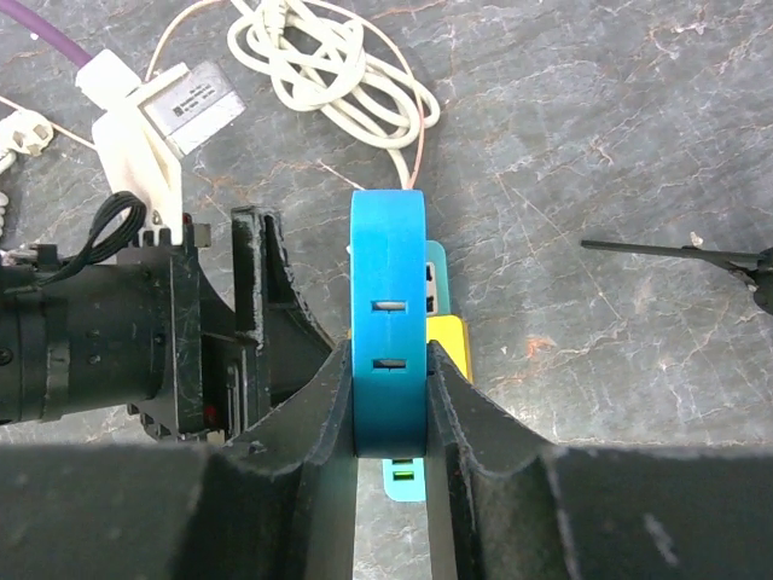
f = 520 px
If a horizontal line sweeps up the photo from its bottom edge, which would it touch first, the blue cube adapter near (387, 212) or the teal power strip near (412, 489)? Return JSON. -> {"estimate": "the teal power strip"}
If the teal power strip were put where the blue cube adapter is and the blue cube adapter where the teal power strip is, would the blue cube adapter be moving toward the camera? Return JSON. -> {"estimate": "no"}
A robot ignoring depth compares the image sizes of the teal power strip and the blue cube adapter. Would it overestimate or underestimate the true size of the blue cube adapter relative to the teal power strip? Return JSON. -> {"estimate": "overestimate"}
